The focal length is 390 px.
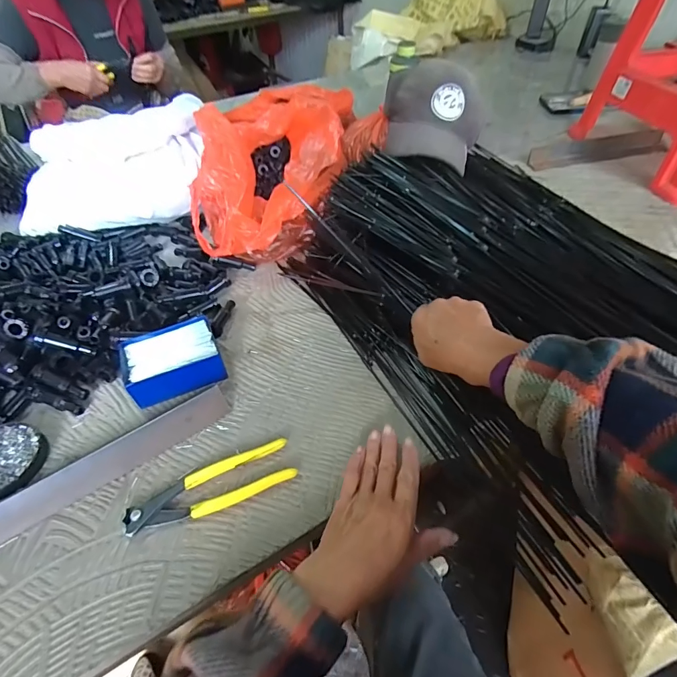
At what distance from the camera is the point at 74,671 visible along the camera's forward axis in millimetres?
305

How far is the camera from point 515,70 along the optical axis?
5.045 feet

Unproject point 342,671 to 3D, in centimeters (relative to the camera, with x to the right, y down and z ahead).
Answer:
(0.9, 76.9, 91.0)

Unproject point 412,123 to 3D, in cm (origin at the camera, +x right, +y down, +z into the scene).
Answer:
(12.3, -35.6, 65.4)

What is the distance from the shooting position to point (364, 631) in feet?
1.642

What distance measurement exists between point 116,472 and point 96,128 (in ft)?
1.776

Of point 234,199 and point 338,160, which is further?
point 338,160

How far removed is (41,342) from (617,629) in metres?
0.819

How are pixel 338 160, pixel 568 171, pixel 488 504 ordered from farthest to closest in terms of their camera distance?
1. pixel 488 504
2. pixel 568 171
3. pixel 338 160

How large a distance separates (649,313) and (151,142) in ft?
2.489

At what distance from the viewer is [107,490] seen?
40.3cm

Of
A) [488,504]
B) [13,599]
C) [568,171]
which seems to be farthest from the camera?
[488,504]

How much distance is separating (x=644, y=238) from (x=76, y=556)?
91.7cm

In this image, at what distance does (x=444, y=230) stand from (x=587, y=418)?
0.334 meters

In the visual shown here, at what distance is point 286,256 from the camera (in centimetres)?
66.3

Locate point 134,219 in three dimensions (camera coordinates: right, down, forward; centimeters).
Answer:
(-35.8, -20.9, 69.2)

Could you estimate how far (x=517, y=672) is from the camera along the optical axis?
0.866 m

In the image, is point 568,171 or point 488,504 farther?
point 488,504

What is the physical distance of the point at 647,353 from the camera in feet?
0.929

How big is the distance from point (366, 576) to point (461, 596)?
91.2cm

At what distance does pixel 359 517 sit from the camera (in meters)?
0.331

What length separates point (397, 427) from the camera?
438 millimetres

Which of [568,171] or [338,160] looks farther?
[568,171]
